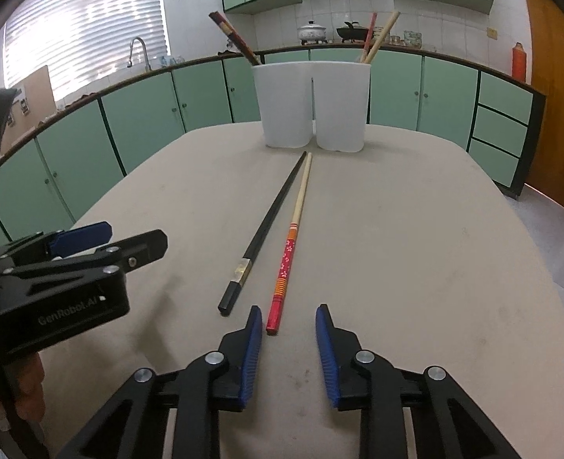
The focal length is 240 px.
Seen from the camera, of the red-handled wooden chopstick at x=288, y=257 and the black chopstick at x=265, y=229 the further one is the black chopstick.
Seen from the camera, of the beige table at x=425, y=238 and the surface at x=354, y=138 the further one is the surface at x=354, y=138.
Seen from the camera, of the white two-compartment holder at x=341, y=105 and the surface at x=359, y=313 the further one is the white two-compartment holder at x=341, y=105.
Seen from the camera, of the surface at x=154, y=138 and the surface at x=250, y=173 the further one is the surface at x=154, y=138.
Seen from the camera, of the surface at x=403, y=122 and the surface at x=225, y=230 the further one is the surface at x=403, y=122.
